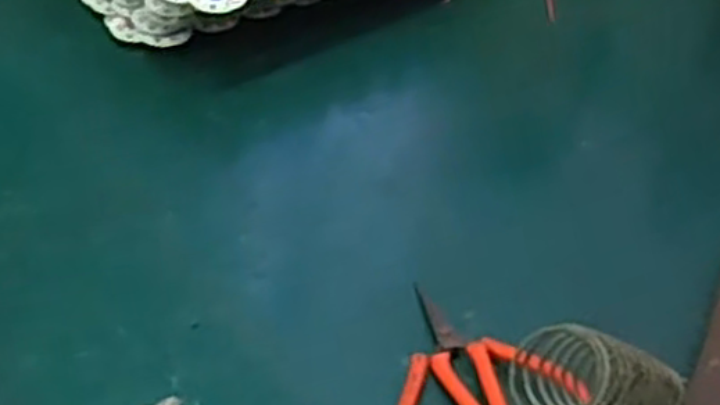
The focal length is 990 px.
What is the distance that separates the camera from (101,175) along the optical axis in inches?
19.06

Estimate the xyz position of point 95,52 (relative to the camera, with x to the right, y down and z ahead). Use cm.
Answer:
(-14.7, -8.3, 55.9)

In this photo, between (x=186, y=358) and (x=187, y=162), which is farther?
(x=187, y=162)

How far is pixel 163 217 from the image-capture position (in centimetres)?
46.7

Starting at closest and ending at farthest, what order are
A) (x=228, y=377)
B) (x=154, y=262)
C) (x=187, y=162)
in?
(x=228, y=377) → (x=154, y=262) → (x=187, y=162)

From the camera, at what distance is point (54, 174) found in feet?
1.581

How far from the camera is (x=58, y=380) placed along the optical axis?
395mm

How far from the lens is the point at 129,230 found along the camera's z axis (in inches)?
18.09

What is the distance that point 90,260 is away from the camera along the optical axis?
0.446 meters

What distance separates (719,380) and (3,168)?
13.32 inches

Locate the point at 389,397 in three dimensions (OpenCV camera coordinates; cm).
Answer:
(1.2, 7.8, 39.4)

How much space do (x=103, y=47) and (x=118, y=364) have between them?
0.223m

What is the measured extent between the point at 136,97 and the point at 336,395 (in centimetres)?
22.1

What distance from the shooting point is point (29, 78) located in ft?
1.768

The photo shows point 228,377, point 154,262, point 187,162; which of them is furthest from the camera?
point 187,162

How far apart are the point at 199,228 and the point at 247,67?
0.132 meters

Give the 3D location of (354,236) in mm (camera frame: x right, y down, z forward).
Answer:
(-3, 16, 467)

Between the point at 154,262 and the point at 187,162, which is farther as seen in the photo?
the point at 187,162

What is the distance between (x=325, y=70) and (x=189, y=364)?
23.1 cm

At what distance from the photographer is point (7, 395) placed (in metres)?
0.386

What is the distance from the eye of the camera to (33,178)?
478mm
